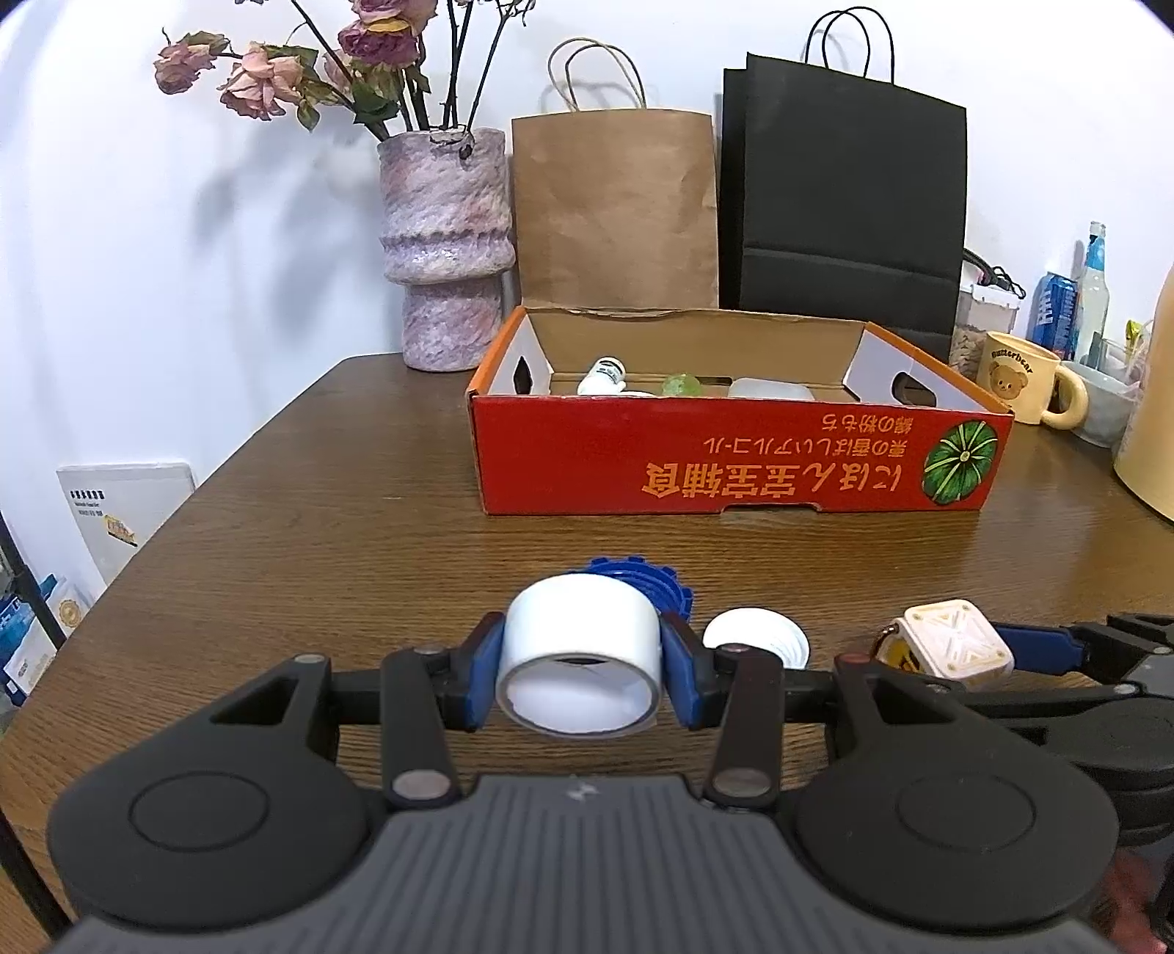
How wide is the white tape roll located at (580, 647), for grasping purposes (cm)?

Approx. 3.8cm.

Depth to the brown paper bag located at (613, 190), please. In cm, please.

Approx. 48.1cm.

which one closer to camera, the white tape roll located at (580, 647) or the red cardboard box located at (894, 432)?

The white tape roll.

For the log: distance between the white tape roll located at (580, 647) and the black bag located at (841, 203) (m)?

Approx. 0.504m.

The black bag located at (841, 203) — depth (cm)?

Approx. 43.1cm.

